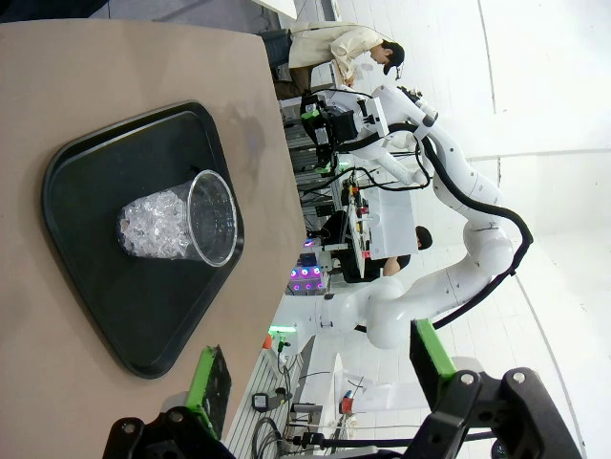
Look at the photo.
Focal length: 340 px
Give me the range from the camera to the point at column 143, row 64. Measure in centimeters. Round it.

approximately 35 centimeters

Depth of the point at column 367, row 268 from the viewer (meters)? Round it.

approximately 3.35 meters

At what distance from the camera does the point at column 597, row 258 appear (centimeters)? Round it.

approximately 325 centimeters

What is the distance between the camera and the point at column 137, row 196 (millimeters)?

approximately 355 millimeters

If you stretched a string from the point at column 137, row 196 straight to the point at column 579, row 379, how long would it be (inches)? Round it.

approximately 127 inches

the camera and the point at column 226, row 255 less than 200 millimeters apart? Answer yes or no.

no

